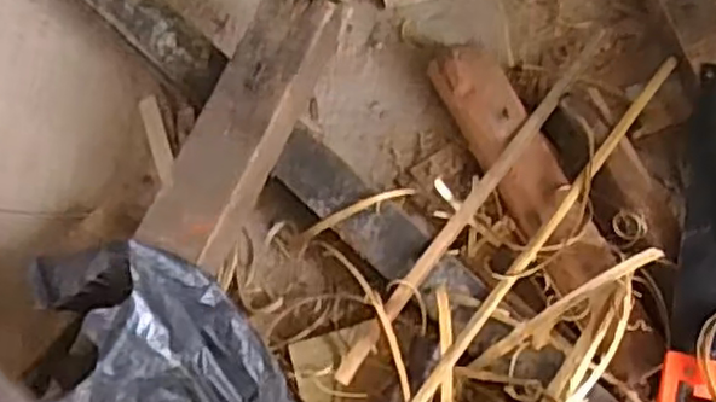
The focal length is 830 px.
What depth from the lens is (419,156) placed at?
82.4 centimetres

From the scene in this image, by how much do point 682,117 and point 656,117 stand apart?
0.088 feet

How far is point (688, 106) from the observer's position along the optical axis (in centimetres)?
79.3

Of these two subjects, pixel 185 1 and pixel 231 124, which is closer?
pixel 231 124

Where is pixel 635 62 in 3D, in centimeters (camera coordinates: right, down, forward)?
(29.5, -14.9, 86.2)

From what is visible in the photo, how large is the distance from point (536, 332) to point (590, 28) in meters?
0.371

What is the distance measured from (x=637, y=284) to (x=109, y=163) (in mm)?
517

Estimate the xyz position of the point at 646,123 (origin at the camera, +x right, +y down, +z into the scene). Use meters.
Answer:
(0.290, -0.079, 0.813)

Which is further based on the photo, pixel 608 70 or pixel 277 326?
pixel 608 70

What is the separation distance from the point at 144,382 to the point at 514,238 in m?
0.338

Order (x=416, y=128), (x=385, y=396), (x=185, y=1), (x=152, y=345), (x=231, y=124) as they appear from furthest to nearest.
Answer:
1. (x=185, y=1)
2. (x=416, y=128)
3. (x=231, y=124)
4. (x=385, y=396)
5. (x=152, y=345)

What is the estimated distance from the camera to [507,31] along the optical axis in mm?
863

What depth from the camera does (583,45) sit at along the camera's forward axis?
858mm

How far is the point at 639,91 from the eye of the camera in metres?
0.823

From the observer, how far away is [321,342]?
0.735 meters

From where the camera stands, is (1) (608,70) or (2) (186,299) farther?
(1) (608,70)

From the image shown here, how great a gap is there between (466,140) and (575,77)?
0.129 m

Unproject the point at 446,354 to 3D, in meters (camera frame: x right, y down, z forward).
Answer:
(0.071, 0.124, 0.663)

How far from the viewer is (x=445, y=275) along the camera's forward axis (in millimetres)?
702

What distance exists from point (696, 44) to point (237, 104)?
450mm

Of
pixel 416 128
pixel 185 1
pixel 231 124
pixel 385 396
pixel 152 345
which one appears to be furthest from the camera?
pixel 185 1

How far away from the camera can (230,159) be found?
738 mm

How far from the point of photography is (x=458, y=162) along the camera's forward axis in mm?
814
